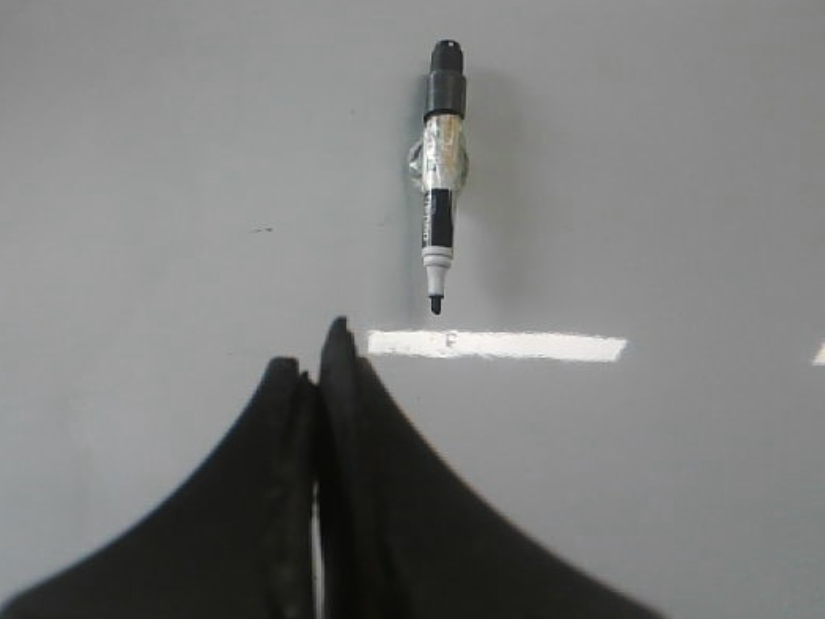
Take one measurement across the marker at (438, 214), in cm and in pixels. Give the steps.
Physical size ≈ 13.6 cm
Opposite edges: (438, 43), (438, 314)
Size in pixels = 314 − 43 = 271 px
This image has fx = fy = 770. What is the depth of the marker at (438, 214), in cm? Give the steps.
Distance from the camera = focal length × physical size ÷ size in pixels = 770 × 13.6 ÷ 271 = 38.6 cm
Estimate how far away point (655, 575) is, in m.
0.350
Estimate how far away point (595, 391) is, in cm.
36.7
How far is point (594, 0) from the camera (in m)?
0.410
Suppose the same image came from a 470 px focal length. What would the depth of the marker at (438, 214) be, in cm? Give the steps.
Distance from the camera = focal length × physical size ÷ size in pixels = 470 × 13.6 ÷ 271 = 23.6 cm
